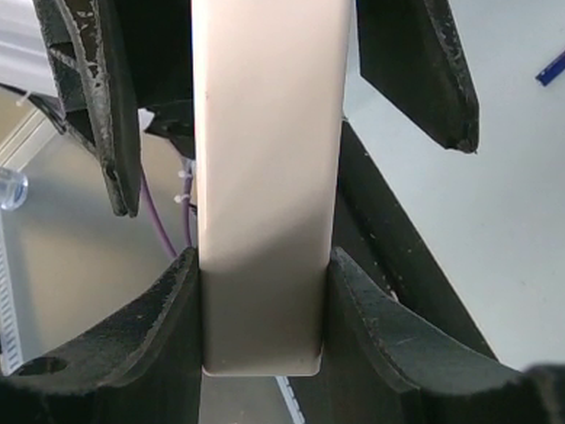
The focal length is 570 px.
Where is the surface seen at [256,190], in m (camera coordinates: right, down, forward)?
(-0.005, -0.004, 0.115)

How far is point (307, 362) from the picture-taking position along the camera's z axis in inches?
5.21

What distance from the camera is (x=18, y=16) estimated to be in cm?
30.7

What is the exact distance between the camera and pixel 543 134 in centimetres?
41.7

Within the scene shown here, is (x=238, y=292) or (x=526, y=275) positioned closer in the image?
(x=238, y=292)

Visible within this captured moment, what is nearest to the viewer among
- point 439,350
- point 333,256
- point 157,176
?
point 439,350

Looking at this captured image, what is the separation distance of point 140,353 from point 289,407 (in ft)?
1.39

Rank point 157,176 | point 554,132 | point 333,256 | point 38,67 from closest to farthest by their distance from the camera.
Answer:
point 333,256 → point 38,67 → point 554,132 → point 157,176

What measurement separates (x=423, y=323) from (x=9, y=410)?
68 mm

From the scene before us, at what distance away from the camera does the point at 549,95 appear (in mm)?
421

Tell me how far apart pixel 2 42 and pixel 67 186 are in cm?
39.7

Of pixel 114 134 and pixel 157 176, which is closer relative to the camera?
pixel 114 134

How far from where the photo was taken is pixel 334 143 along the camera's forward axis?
0.369ft

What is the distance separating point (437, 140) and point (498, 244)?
12.15 inches

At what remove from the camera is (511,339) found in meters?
0.40

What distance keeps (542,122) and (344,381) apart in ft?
1.23

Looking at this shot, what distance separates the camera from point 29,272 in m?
0.75

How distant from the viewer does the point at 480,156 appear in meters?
0.44

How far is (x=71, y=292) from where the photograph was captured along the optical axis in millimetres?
689

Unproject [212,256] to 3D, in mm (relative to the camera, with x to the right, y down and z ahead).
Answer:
(-15, 9, 120)

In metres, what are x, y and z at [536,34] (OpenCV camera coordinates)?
(0.197, -0.138, 0.437)

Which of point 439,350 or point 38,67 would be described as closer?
point 439,350

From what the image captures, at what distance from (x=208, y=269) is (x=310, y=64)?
0.05 m
